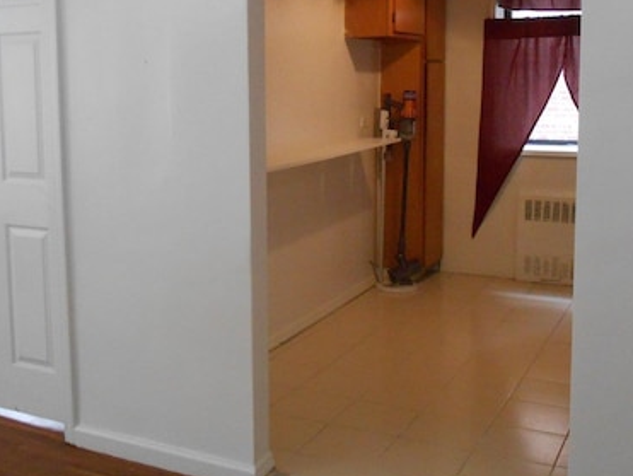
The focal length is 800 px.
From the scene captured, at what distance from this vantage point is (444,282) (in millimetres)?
5773

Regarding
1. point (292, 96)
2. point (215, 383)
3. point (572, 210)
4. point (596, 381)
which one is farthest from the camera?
point (572, 210)

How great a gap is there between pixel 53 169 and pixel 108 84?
0.42 meters

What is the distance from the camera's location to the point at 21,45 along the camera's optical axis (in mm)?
3159

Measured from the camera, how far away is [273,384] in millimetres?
3894

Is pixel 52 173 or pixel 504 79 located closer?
pixel 52 173

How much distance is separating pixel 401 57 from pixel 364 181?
2.93ft

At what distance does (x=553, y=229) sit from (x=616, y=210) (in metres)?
3.38

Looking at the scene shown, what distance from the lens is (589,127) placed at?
2.31 m

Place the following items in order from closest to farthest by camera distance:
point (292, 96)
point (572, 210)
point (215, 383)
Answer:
1. point (215, 383)
2. point (292, 96)
3. point (572, 210)

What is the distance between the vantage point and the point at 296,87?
446 centimetres

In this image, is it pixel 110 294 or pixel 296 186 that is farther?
pixel 296 186

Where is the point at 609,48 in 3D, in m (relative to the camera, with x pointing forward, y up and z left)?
(2.25, 0.53, -0.82)

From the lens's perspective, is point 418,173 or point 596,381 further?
point 418,173

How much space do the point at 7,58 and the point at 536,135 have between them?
150 inches

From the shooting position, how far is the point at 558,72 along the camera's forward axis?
17.8 feet

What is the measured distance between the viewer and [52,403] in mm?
3393

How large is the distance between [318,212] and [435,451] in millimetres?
1968

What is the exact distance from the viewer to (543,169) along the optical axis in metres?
5.65

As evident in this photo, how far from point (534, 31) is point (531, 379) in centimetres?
260

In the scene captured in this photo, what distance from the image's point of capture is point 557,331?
465 cm

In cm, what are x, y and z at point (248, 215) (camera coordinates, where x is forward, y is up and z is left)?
(279, 8, 24)

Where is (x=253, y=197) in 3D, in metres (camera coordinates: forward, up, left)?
(2.80, 0.14, 0.22)
